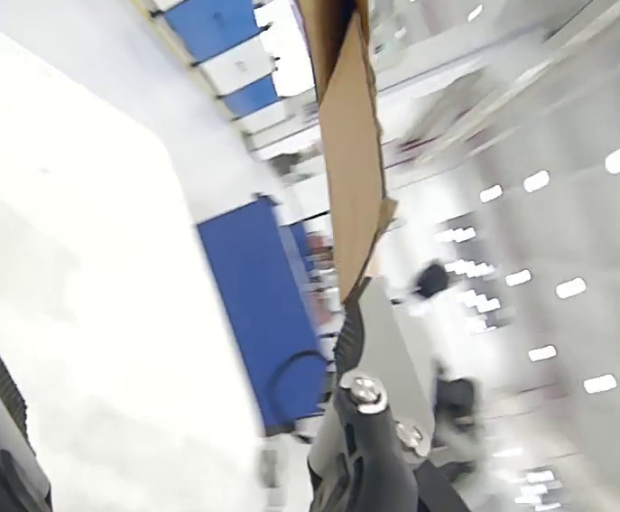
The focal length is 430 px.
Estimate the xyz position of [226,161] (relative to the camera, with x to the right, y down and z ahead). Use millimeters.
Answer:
(-1033, -1194, 5430)

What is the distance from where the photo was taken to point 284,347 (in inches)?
47.65

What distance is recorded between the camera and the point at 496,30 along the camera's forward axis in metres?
5.903

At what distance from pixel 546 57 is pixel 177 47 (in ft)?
13.695

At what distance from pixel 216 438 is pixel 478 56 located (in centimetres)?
656.0

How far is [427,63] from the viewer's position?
20.581ft

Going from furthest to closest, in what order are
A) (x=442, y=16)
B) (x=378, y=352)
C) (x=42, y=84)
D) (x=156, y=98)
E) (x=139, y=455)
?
(x=442, y=16) → (x=156, y=98) → (x=42, y=84) → (x=139, y=455) → (x=378, y=352)

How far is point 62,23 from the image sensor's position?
2.263 meters

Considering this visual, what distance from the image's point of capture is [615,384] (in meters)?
6.404

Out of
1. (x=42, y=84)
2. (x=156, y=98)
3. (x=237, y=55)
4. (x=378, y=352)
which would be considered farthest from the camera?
(x=237, y=55)

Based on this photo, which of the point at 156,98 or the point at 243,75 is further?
the point at 243,75

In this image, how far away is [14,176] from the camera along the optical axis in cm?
32.1

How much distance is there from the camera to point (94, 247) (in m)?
0.419

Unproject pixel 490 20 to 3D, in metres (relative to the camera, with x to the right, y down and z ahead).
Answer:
(2.125, -2.823, 5.890)

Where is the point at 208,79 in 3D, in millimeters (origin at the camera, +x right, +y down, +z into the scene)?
(-1325, -2382, 5767)

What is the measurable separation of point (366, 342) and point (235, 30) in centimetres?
575.6

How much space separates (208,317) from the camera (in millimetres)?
729

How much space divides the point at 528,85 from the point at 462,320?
11.480ft

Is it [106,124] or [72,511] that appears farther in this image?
[106,124]

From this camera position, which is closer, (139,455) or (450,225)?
(139,455)

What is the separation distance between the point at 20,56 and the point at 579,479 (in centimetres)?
833.5

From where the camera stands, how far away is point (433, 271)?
2730 mm

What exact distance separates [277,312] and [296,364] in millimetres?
152
